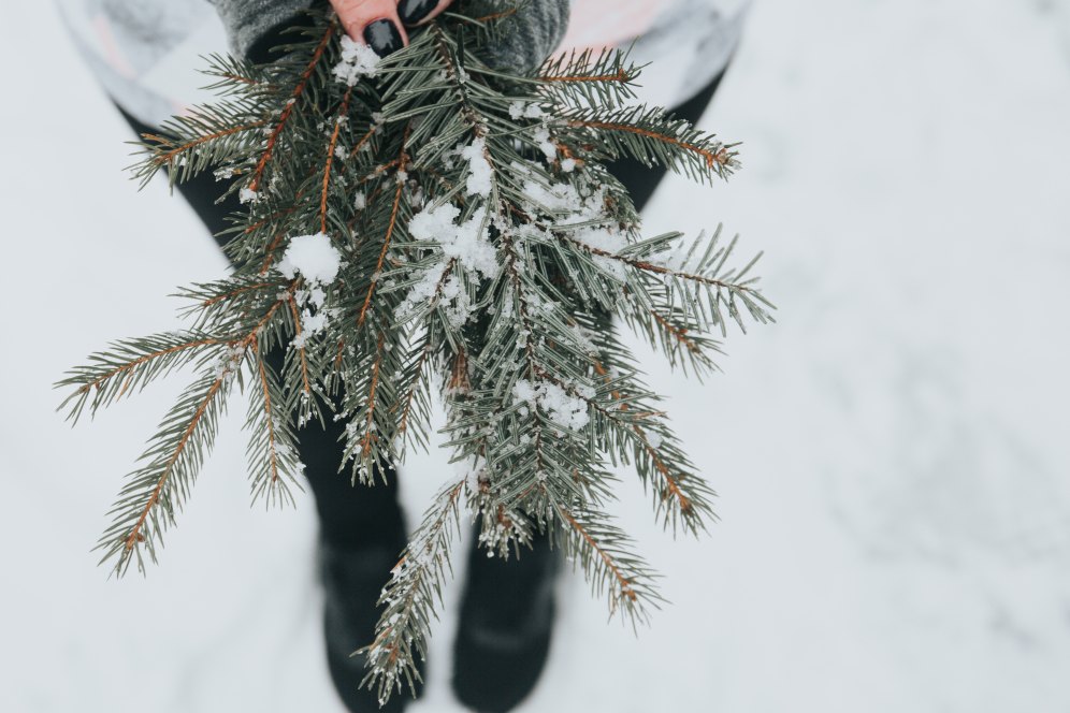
Operator: I want to know how far the dark pant at <319, 442> is from the camera. Report lengths in centimeters.
Robot: 59.7 cm
Operator: Could you estimate how far the spot at pixel <1011, 370> is from the camera in centimeters?
Robot: 78.2 cm
Operator: Could you estimate how far the spot at pixel <635, 265> is from the camera in centimeters?
Robot: 35.1 cm
Operator: Give the depth of the spot at pixel <170, 577> relative to the camera. Report lengths in centimeters.
Robot: 73.2 cm
